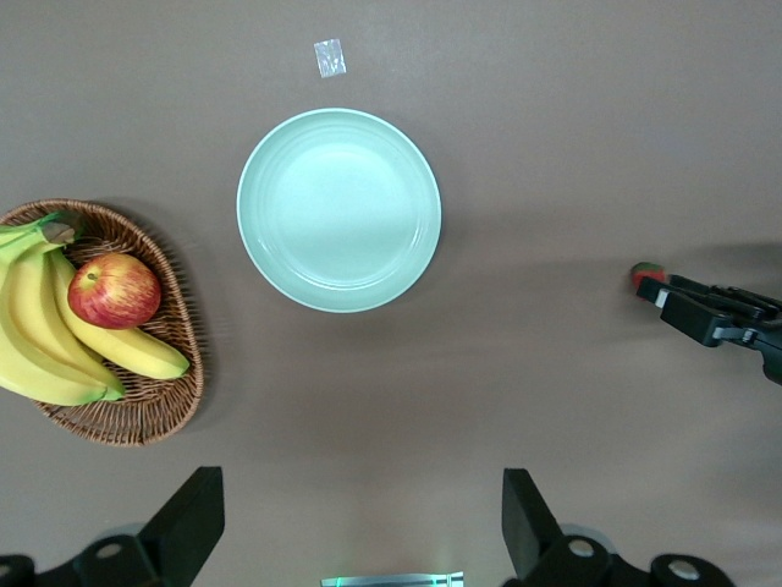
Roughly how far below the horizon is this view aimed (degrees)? 71°
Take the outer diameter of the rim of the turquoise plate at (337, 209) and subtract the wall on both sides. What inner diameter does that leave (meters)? 0.19 metres
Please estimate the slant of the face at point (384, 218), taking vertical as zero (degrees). 88°
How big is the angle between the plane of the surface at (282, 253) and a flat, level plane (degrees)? 22°
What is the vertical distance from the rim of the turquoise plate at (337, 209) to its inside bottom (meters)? 0.02 metres
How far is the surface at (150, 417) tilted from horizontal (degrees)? 33°
